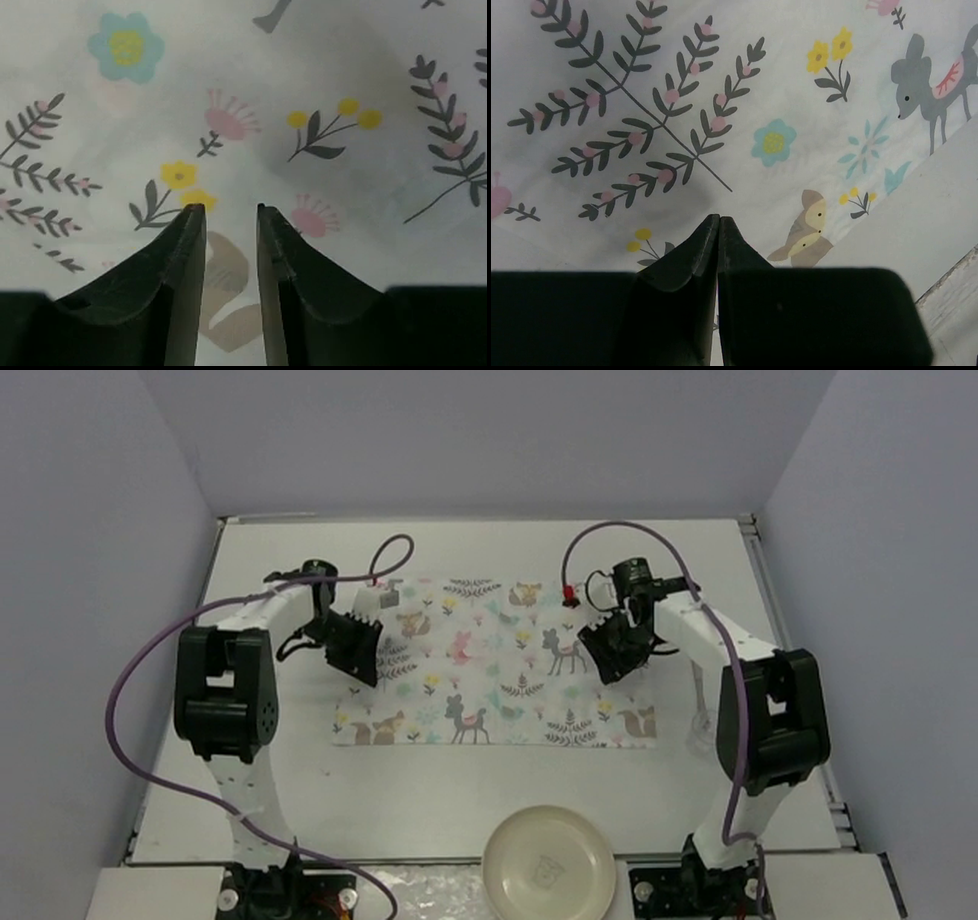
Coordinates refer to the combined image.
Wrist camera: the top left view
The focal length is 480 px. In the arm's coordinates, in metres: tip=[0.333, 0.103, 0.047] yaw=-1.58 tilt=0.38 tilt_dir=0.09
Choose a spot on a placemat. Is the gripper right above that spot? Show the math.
Placemat: pixel (209, 16)
Where the gripper would land: (235, 150)
Offset right in the image ≈ -0.008 m
Offset up in the image ≈ 0.051 m
Image right, in the arm's axes = (cos(yaw), sin(yaw)) = (cos(-1.58), sin(-1.58)) = (-0.009, -1.000)
Image up, in the arm's axes = (-sin(yaw), cos(yaw)) = (1.000, -0.009)
Move = offset right · image right + offset up · image up = -0.008 · (-0.009, -1.000) + 0.051 · (1.000, -0.009) = (0.051, 0.008) m
Target = tip + move = (0.333, 0.103) + (0.051, 0.008) = (0.384, 0.111) m
Distance to move = √(0.051² + 0.008²) = 0.052 m
Lined up (within 0.02 m)? 0.052 ≥ 0.02, so no
